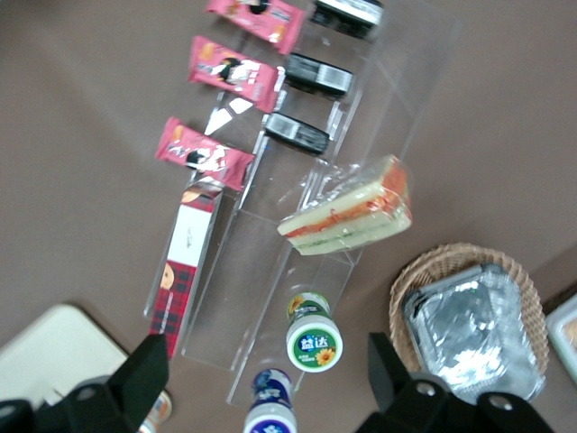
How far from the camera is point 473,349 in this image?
54.3cm

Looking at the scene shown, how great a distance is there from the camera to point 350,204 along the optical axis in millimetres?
310

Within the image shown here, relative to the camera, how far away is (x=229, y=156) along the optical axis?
0.46 metres

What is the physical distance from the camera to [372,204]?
29.5 centimetres

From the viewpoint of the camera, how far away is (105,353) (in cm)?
58.3

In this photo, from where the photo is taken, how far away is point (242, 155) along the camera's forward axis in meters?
0.47

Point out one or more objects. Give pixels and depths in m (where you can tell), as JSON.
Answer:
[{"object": "red biscuit box", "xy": [180, 280], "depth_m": 0.445}, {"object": "green-lidded cup", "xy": [315, 344], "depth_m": 0.337}, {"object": "clear-wrapped wedge", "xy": [351, 219]}]

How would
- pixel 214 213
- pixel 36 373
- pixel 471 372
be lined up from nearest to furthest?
1. pixel 214 213
2. pixel 471 372
3. pixel 36 373

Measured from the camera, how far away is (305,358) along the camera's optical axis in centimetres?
33.9

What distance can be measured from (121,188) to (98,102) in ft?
0.42

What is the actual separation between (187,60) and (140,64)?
0.228 feet

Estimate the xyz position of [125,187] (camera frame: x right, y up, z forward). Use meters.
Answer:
(-0.257, 0.046, 0.532)

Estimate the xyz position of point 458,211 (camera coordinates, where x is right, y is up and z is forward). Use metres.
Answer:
(0.265, 0.009, 0.552)

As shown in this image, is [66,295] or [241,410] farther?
[241,410]

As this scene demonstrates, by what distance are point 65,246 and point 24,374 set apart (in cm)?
24.5

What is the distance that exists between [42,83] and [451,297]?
685 mm

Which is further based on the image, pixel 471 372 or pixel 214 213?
pixel 471 372

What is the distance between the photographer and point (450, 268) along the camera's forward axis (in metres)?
0.56
